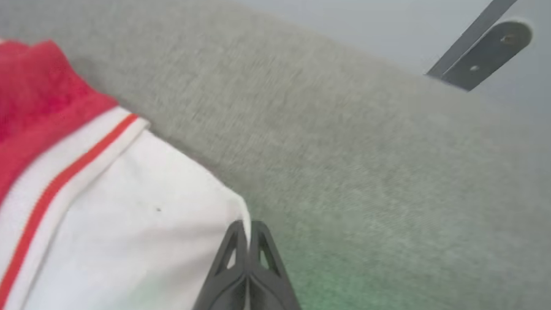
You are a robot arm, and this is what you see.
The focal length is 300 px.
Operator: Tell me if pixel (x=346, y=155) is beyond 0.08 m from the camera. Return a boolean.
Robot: true
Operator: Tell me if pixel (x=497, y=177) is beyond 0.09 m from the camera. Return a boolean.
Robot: true
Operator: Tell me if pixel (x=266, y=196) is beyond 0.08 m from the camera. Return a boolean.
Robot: true
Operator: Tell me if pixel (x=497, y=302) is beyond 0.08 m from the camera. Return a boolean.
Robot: true
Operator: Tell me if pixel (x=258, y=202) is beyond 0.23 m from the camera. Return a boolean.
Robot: false
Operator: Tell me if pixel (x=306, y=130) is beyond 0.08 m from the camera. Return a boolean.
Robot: true
